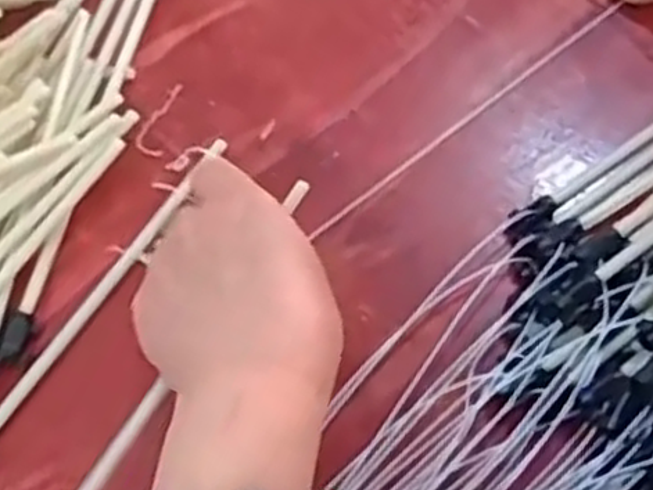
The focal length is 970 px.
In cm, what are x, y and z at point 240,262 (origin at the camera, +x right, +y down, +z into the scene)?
(-3.2, 0.7, 37.2)

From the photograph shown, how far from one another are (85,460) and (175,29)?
219 mm

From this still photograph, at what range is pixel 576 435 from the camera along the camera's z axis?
15.85 inches

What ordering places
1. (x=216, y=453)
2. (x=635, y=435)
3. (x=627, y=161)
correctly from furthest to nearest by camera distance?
(x=627, y=161) → (x=635, y=435) → (x=216, y=453)

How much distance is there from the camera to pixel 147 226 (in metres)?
0.47

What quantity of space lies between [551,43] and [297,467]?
10.52 inches

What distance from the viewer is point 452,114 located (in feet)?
1.58

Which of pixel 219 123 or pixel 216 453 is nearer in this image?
pixel 216 453

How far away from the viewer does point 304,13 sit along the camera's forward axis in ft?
1.65

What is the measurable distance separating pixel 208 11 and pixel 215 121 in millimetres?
61

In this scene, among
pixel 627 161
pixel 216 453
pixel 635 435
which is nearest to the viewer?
pixel 216 453

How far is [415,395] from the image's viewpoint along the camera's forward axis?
0.43 metres

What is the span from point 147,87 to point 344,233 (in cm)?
12.6

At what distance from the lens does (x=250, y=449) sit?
1.069 feet

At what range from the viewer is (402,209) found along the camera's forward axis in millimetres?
465

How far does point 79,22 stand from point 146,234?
11.6cm

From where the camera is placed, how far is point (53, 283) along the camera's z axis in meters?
0.46

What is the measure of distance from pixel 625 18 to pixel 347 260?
0.19 metres

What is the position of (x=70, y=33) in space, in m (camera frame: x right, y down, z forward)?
(-0.126, -0.104, 0.495)

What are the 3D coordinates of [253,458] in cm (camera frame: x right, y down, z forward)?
(-2.4, 7.2, 32.5)

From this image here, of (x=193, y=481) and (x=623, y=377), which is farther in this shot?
(x=623, y=377)

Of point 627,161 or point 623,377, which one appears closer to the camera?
point 623,377

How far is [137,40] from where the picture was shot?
50.3 cm
